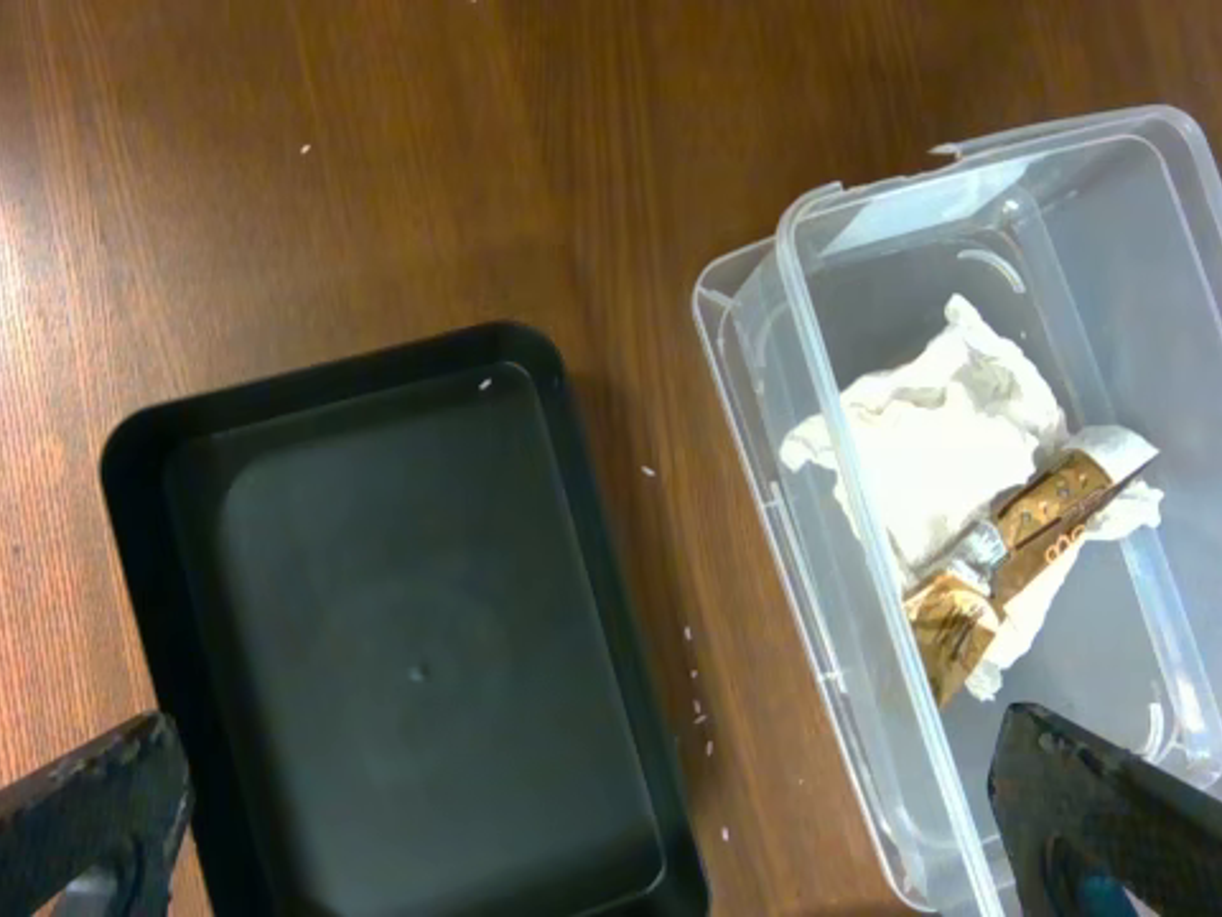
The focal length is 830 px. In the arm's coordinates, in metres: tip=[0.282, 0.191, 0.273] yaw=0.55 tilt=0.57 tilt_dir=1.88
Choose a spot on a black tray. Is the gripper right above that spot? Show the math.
Black tray: at (395, 653)
Going straight down, the gripper lands at: (502, 594)
Error right in the image ≈ -0.046 m
Error up in the image ≈ -0.026 m
Image right, in the arm's axes = (cos(yaw), sin(yaw)) = (cos(0.55), sin(0.55)) = (0.853, 0.523)
Image up, in the arm's axes = (-sin(yaw), cos(yaw)) = (-0.523, 0.853)
Move = error right · image right + error up · image up = -0.046 · (0.853, 0.523) + (-0.026) · (-0.523, 0.853) = (-0.026, -0.046) m
New position = tip + move = (0.282, 0.191) + (-0.026, -0.046) = (0.256, 0.145) m
Length of the move = √((-0.026)² + (-0.046)²) = 0.053 m
Lined up (within 0.02 m)? 0.053 ≥ 0.02, so no
